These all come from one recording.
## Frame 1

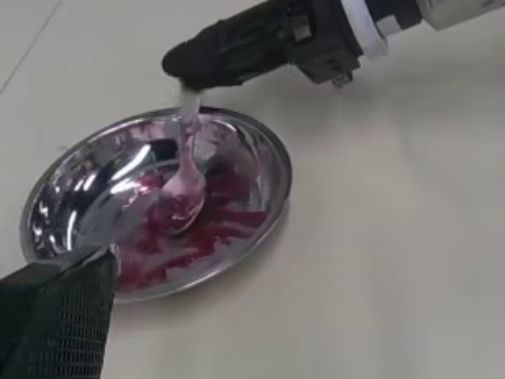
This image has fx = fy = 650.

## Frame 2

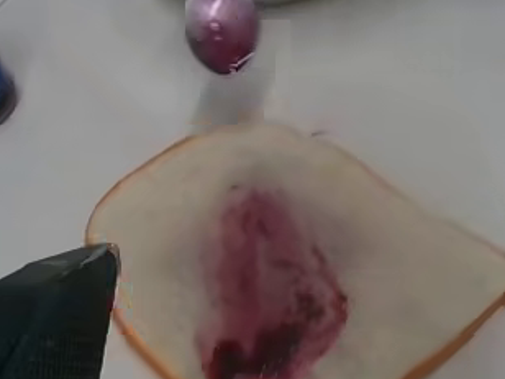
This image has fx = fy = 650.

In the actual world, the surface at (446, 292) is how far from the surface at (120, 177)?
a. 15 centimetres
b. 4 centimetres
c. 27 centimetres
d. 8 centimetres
a.
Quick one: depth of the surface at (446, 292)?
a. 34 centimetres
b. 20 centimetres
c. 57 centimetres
b.
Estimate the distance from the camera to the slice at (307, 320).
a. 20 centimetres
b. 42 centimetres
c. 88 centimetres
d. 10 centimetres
a.
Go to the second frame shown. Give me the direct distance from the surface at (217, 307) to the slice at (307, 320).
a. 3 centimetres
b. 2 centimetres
a.
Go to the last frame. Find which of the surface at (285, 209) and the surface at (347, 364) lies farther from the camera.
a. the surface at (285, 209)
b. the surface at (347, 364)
a.
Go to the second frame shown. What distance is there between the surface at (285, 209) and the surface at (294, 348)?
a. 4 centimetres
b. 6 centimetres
b.
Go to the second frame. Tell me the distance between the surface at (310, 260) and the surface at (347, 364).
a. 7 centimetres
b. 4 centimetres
b.
